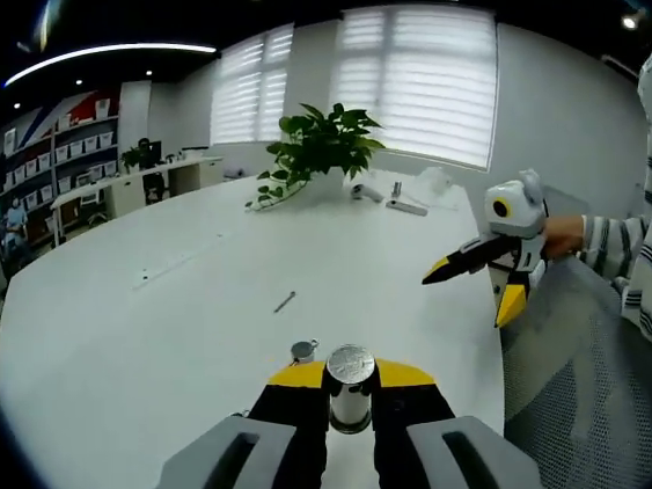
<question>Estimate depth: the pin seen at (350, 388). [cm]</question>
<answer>8.7 cm</answer>
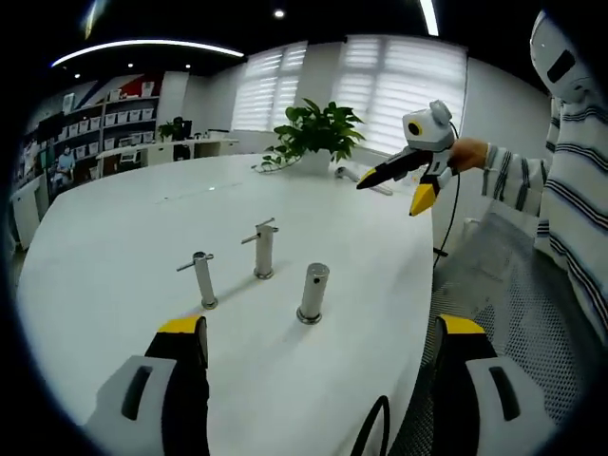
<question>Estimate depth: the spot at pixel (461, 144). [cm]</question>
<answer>24.3 cm</answer>
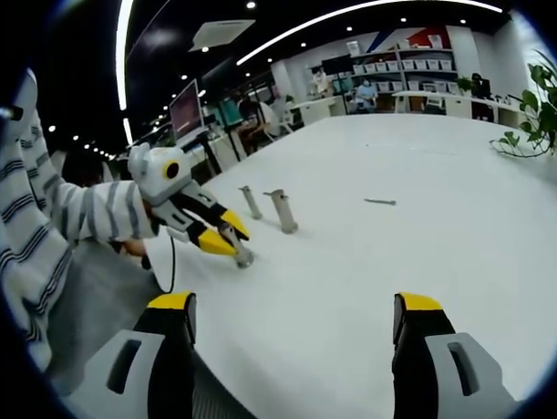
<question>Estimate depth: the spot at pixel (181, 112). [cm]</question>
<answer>78.5 cm</answer>
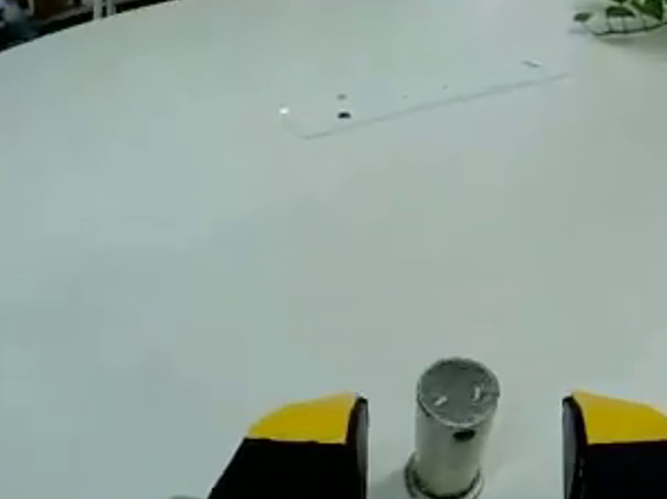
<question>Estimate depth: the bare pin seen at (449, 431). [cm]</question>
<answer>10.2 cm</answer>
